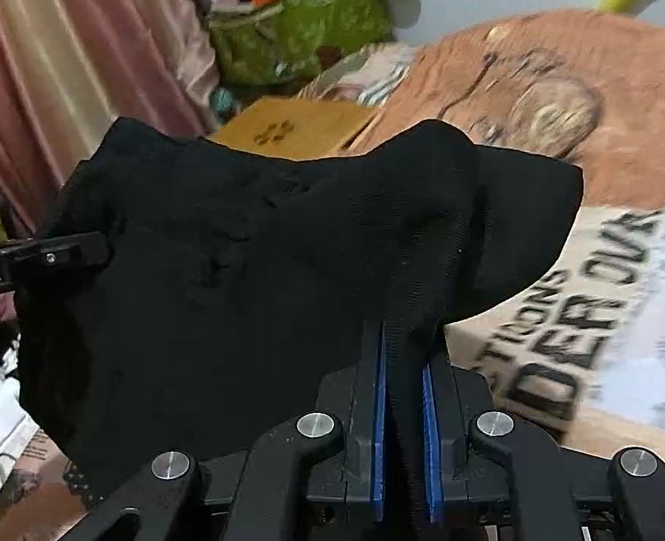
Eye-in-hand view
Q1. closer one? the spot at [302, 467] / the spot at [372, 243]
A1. spot at [302, 467]

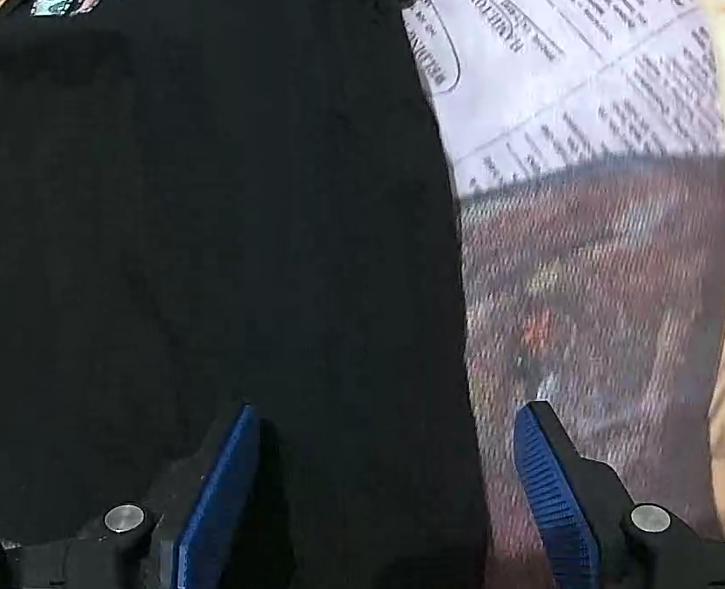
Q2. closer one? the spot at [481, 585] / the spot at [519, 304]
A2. spot at [481, 585]

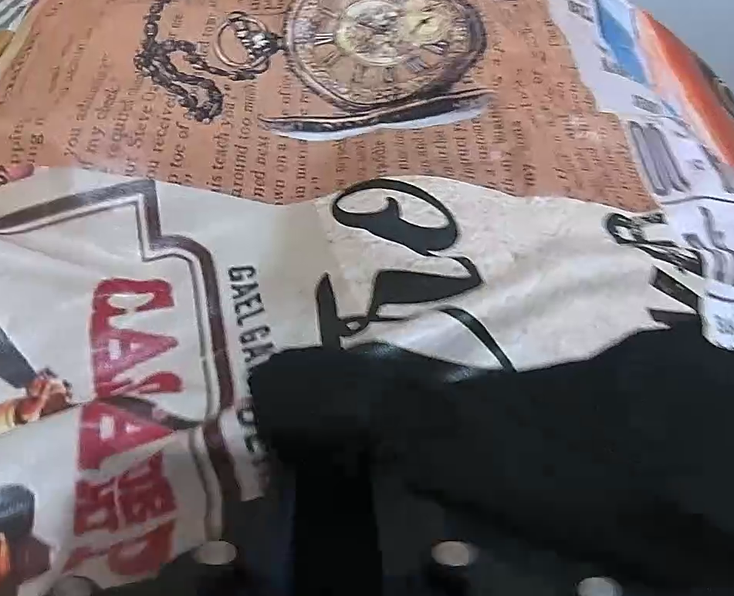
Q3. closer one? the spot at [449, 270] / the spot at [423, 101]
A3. spot at [449, 270]

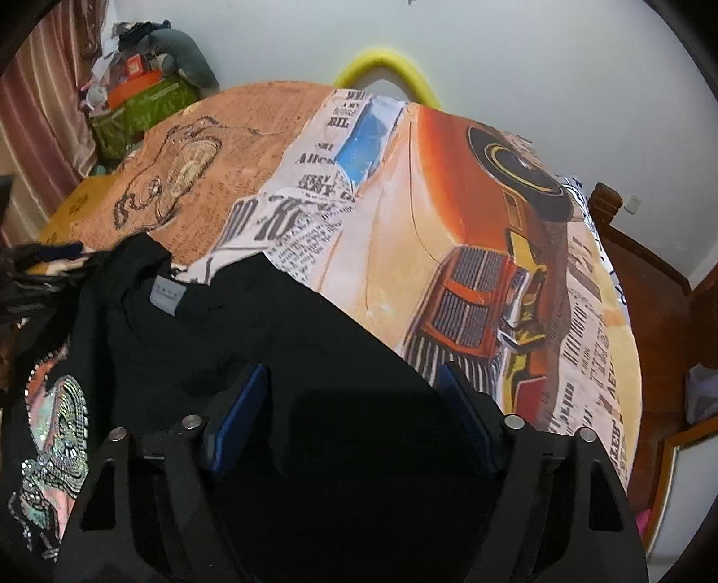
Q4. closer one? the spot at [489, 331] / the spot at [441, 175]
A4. spot at [489, 331]

